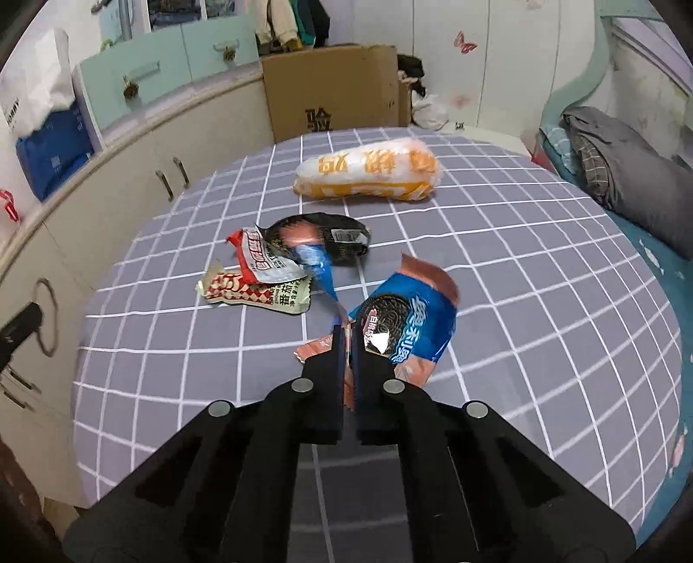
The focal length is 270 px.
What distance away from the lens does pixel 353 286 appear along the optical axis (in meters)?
0.168

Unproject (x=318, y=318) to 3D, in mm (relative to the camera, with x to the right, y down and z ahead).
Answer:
(-17, 30, 154)

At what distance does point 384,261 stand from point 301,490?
0.486 ft

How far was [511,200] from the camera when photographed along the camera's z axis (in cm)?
22.4

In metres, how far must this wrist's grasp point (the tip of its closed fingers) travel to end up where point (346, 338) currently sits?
0.010

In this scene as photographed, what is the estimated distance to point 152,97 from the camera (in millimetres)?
524

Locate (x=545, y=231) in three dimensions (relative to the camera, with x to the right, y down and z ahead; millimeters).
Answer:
(178, -32, 191)

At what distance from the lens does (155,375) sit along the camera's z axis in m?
0.128

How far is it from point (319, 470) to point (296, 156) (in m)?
0.320

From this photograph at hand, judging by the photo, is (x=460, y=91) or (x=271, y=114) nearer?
(x=271, y=114)

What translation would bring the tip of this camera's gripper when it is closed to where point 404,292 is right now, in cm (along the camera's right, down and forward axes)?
(2.7, -2.4, 0.2)

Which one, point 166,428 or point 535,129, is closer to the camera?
point 166,428

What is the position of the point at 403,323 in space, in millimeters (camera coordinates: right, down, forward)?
(26, 27, 123)

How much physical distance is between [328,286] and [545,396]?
14.1 centimetres

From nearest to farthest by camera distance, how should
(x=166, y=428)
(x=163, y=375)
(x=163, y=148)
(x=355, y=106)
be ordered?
(x=166, y=428), (x=163, y=375), (x=163, y=148), (x=355, y=106)

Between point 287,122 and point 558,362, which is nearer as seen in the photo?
point 558,362

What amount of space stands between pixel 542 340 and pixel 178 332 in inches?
9.20

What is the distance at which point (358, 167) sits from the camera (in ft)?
0.654

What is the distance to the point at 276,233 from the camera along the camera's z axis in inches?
6.60

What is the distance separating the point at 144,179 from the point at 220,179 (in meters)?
0.483

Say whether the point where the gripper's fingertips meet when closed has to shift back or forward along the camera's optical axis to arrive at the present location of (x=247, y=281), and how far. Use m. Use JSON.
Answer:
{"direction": "forward", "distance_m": 0.026}

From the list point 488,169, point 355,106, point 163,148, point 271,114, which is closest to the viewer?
point 488,169

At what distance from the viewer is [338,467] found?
0.097 metres

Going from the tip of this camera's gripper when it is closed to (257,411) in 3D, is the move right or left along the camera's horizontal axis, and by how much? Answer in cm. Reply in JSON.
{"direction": "left", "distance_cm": 2.9}

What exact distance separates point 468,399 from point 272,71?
1090 millimetres

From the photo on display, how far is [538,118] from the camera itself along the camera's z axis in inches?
41.39

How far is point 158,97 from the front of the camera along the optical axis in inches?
21.54
